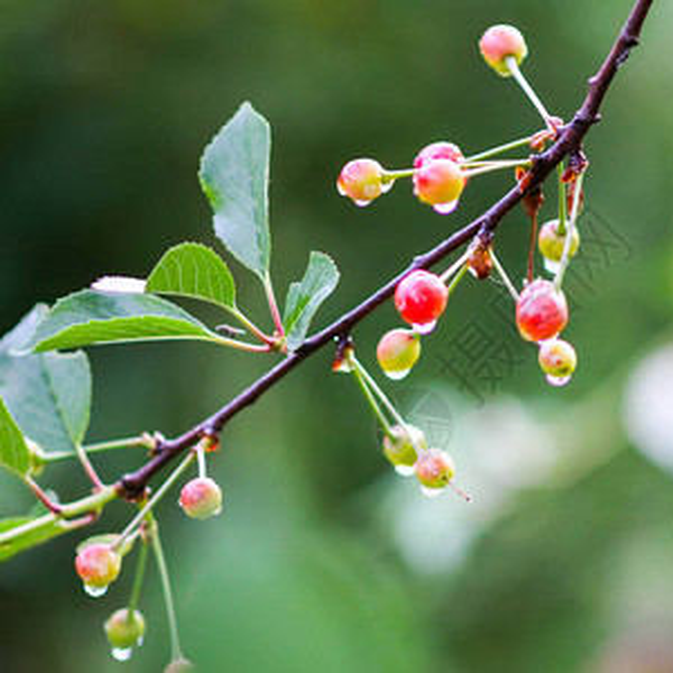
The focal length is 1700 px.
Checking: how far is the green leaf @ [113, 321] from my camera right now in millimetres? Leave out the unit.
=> 284
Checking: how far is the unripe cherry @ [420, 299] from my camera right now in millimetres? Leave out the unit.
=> 280
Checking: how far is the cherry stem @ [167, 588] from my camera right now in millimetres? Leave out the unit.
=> 315
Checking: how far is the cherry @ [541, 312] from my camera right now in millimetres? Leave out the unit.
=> 275
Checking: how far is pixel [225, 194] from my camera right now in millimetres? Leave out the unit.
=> 310
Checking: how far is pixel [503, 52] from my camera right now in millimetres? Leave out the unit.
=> 307
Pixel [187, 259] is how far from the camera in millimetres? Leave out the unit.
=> 291
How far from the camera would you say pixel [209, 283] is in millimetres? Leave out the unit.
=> 295
